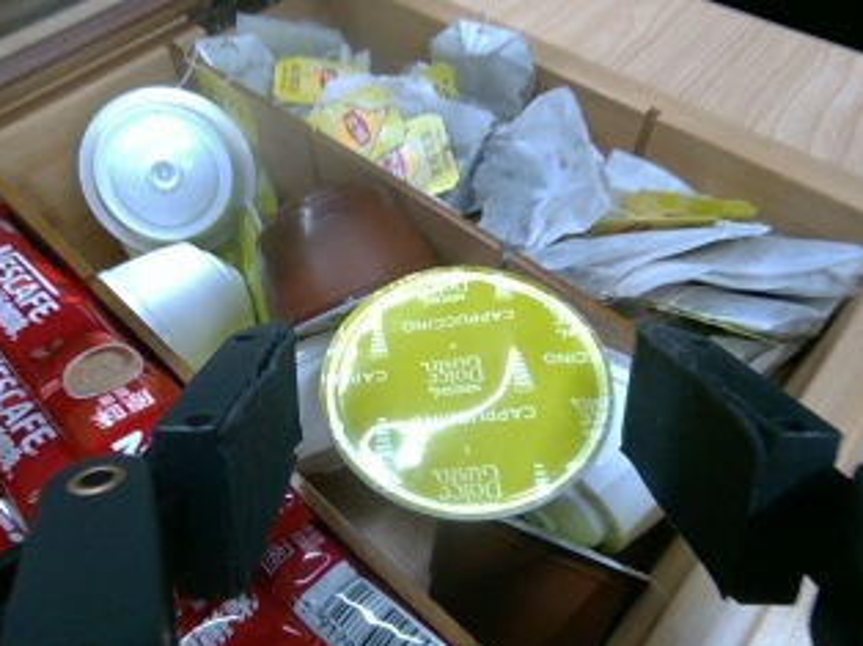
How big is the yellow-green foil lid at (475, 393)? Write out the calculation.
True size ≈ 5.0 cm
Edges: (322, 393), (611, 393)
Size in the image = 611 − 322 = 289 px
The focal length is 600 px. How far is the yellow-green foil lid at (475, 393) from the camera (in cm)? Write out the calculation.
Depth = focal length × true size ÷ size in the image = 600 × 5.0 ÷ 289 = 10.4 cm
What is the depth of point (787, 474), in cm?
6.2
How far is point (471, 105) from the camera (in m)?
0.189
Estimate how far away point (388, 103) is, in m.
0.194
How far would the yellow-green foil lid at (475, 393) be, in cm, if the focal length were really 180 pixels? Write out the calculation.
Depth = focal length × true size ÷ size in the image = 180 × 5.0 ÷ 289 = 3.1 cm
